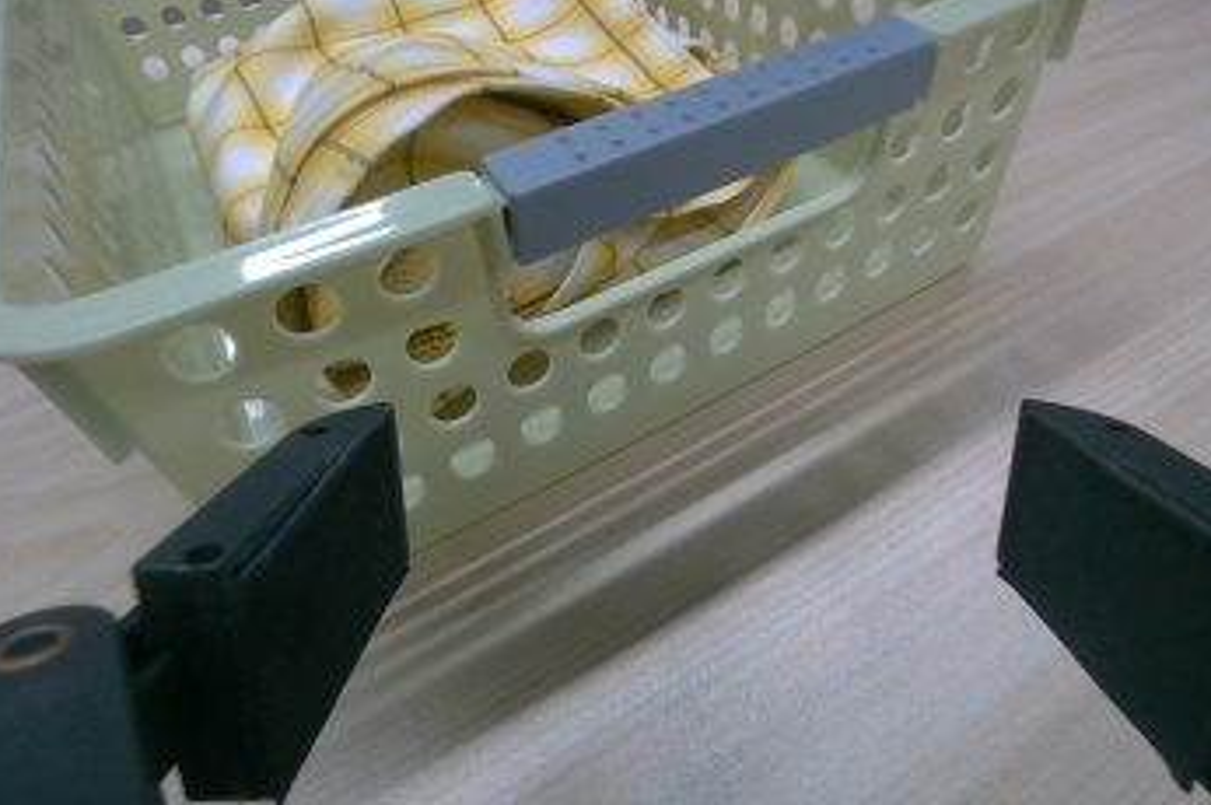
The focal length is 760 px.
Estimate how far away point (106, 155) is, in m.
0.20
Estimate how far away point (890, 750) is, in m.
0.12
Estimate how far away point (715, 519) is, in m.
0.16
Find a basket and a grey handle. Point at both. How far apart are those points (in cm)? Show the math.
Basket: pixel (596, 358), depth ≈ 14.7 cm
Grey handle: pixel (624, 166), depth ≈ 10.6 cm
Gap across the image ≈ 2.6 cm
Depth gap = 14.7 - 10.6 = 4.1 cm
Total distance = √(gap across the image² + depth gap²) = √(2.6² + 4.1²) = 4.9 cm
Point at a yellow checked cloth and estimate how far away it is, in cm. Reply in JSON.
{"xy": [428, 61], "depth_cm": 17.6}
